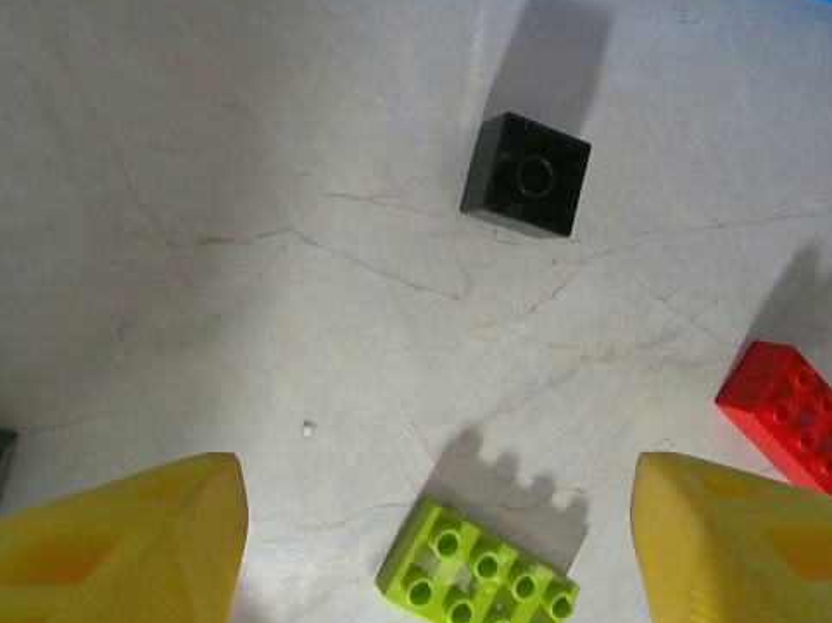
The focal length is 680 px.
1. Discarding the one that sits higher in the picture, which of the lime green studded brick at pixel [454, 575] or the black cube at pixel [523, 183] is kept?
The lime green studded brick.
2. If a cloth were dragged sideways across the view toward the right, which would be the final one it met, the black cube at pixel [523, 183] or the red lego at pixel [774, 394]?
The red lego.
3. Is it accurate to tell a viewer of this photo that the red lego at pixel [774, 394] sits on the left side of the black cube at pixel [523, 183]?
No.
